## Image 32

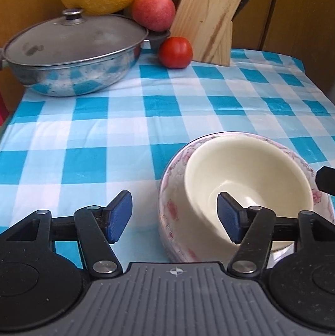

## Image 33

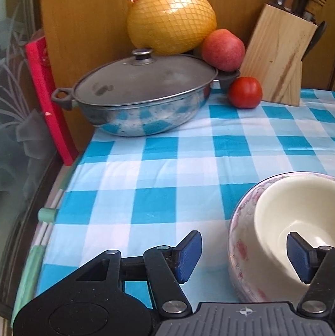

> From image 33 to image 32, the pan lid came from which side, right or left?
Right.
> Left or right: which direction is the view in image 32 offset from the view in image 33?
Right.
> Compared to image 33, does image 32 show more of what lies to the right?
Yes.
